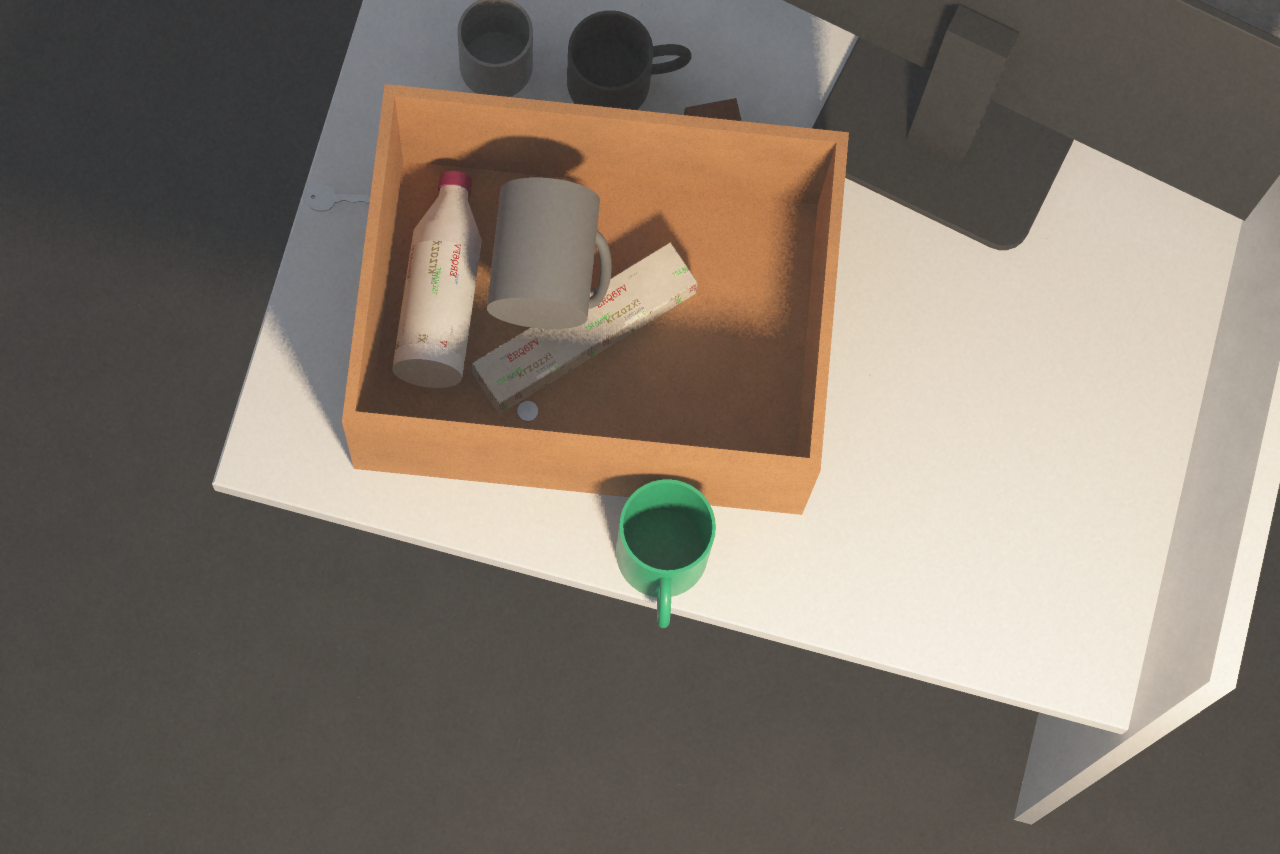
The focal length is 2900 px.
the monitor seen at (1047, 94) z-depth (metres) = 2.5
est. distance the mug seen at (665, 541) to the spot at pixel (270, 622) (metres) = 0.7
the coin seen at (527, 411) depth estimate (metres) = 2.6
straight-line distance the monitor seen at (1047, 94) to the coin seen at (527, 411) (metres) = 0.5
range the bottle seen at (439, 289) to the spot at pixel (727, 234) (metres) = 0.3
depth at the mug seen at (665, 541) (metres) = 2.6
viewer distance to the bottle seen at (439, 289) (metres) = 2.5
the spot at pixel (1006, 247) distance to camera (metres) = 2.6
